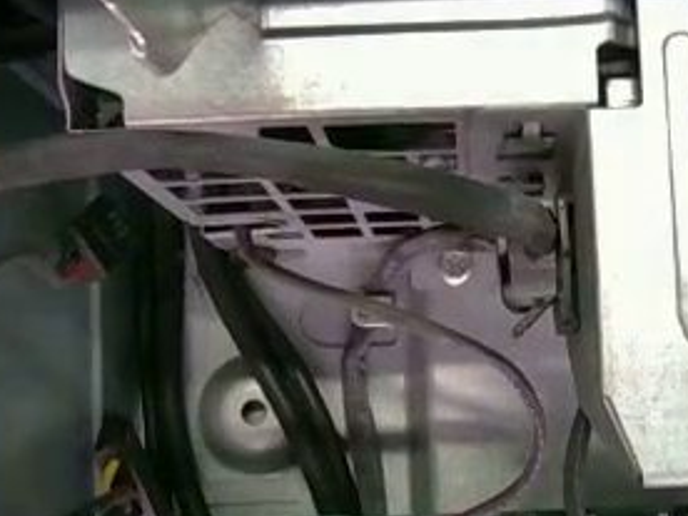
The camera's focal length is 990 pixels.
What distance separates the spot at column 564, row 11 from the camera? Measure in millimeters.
139

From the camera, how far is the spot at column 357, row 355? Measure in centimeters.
22.9

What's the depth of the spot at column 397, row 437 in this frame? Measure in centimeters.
22.7

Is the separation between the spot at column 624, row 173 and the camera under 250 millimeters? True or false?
True

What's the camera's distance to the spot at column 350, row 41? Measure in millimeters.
144

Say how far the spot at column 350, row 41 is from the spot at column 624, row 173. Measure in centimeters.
4.3

